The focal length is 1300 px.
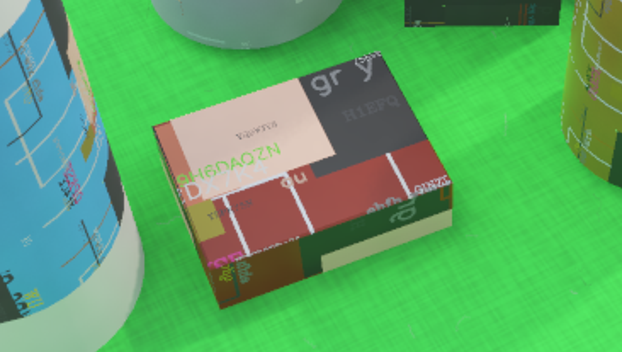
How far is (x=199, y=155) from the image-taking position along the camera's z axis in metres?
0.480

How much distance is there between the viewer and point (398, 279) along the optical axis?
0.476 m

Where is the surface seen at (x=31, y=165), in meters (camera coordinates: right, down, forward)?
(-0.081, -0.003, 0.384)

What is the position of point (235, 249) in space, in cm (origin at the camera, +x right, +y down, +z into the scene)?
(-2.6, 2.5, 45.5)

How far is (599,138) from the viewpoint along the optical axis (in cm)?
47.4

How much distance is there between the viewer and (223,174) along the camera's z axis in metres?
0.474

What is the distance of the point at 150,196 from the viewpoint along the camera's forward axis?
506 mm

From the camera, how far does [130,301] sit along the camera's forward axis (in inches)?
18.60

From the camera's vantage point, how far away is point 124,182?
0.511 metres

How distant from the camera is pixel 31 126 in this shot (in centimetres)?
37.5

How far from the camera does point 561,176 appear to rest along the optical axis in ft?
1.633
